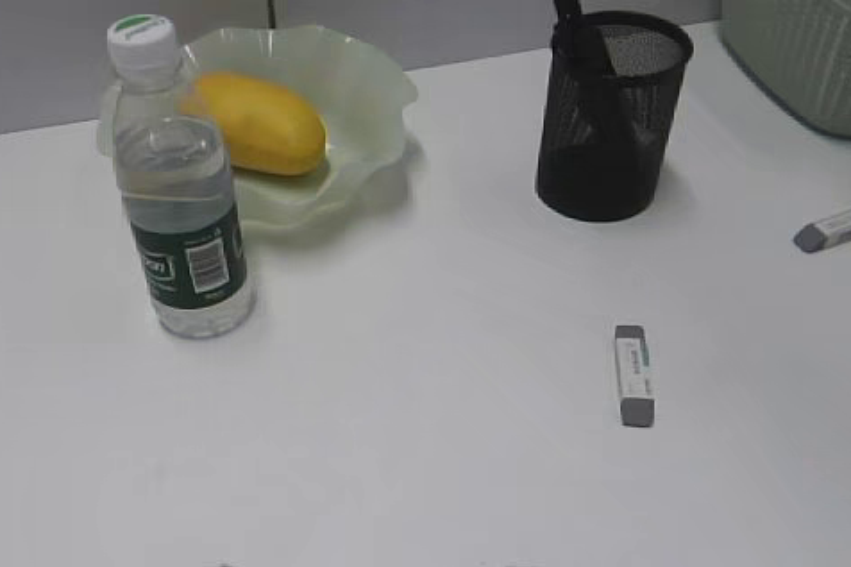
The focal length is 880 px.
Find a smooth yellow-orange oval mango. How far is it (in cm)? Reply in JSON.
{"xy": [270, 129], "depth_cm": 58.0}
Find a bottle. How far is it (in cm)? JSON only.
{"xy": [172, 160], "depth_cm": 42.1}
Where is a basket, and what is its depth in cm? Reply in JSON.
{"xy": [835, 61], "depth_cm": 57.7}
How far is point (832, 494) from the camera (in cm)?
41.9
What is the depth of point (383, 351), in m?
0.497
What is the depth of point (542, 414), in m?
0.460
